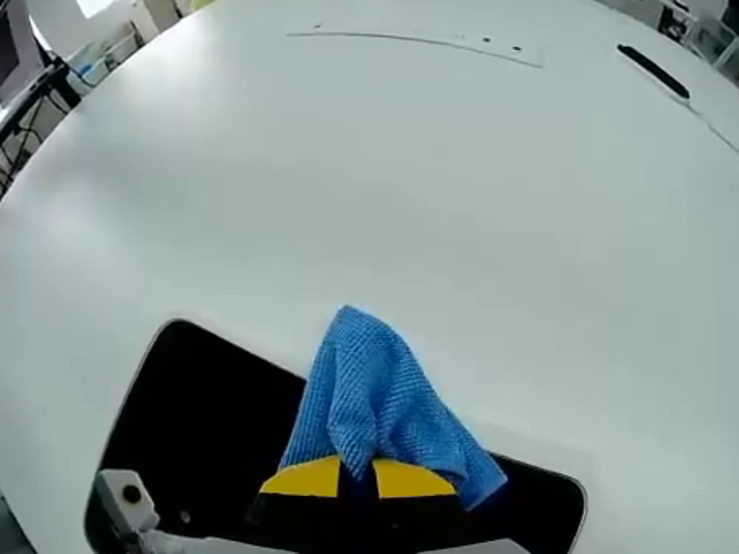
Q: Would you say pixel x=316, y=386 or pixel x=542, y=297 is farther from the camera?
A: pixel x=542, y=297
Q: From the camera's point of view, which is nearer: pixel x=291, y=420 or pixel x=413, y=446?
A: pixel x=413, y=446
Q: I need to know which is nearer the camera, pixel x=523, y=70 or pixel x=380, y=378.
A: pixel x=380, y=378
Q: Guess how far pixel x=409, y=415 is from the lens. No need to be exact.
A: 0.11 m
